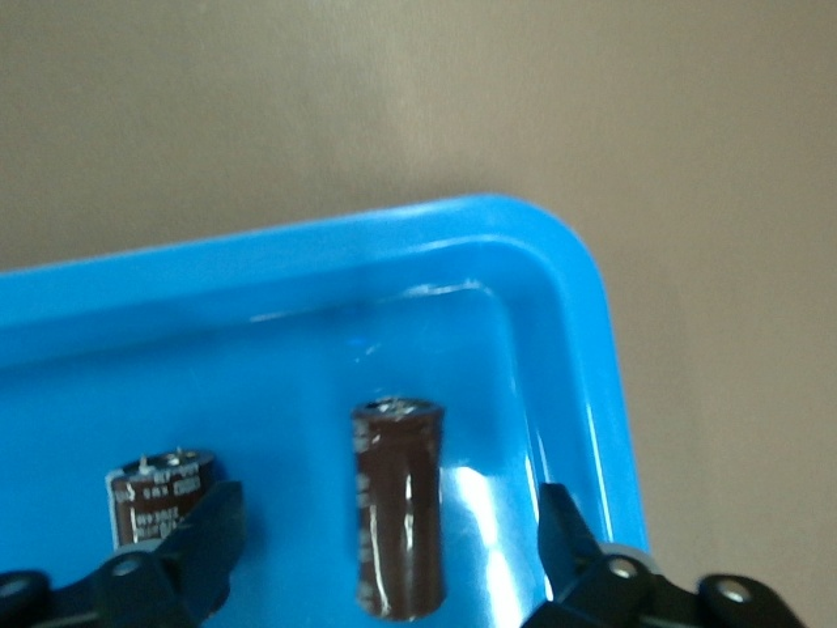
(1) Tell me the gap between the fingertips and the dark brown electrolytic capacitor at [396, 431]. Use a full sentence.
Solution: Measured from the fingertips, the dark brown electrolytic capacitor at [396, 431] is 38mm away.
